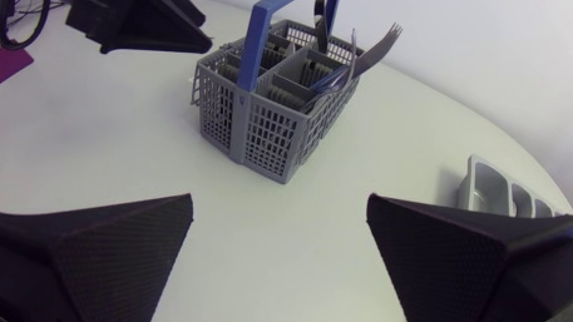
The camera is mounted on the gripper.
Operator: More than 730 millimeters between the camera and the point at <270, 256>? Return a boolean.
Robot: False
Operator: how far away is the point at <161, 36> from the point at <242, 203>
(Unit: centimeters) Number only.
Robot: 20.8
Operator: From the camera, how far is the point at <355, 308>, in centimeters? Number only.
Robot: 27.0
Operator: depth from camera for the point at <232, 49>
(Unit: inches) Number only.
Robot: 13.6
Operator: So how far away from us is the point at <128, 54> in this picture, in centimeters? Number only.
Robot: 50.0
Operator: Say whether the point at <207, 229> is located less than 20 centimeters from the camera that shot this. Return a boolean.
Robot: False
